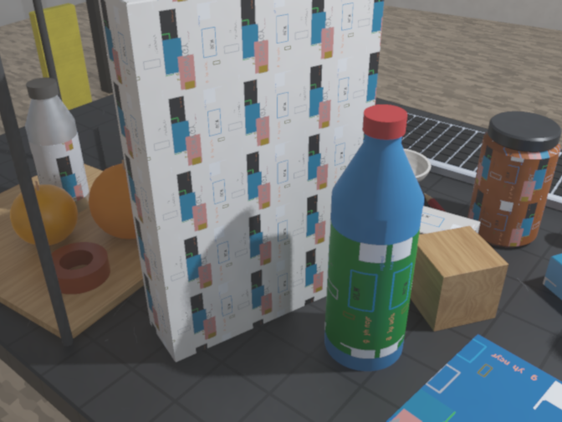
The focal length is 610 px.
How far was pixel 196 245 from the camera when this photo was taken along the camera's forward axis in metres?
0.47

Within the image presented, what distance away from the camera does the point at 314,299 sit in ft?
1.91

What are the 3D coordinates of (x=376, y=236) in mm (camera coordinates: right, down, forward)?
(69, 18, 435)

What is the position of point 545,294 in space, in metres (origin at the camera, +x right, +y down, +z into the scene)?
(0.257, 0.081, 0.591)

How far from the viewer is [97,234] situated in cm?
66.5

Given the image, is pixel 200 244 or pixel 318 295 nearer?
pixel 200 244

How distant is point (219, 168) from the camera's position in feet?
1.47

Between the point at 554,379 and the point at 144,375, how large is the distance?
334 mm

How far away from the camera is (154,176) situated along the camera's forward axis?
42.1 centimetres

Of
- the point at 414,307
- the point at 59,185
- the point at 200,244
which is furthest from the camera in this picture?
the point at 59,185

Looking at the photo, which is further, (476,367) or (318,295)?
(318,295)

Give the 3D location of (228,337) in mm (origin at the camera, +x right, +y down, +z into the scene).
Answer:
(-46, 112, 539)

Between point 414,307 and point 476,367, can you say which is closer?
point 476,367

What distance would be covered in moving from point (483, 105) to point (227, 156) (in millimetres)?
2535

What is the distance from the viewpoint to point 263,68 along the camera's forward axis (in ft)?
1.41

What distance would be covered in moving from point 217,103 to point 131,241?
0.918ft

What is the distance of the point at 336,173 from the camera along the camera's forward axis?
0.52 metres

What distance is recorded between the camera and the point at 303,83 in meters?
0.46

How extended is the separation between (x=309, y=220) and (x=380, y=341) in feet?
0.39

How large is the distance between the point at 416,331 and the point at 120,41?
35.1cm

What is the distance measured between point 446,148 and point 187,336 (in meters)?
0.47

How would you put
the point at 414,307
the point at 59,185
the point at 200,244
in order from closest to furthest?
the point at 200,244 → the point at 414,307 → the point at 59,185

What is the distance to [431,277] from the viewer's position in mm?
537
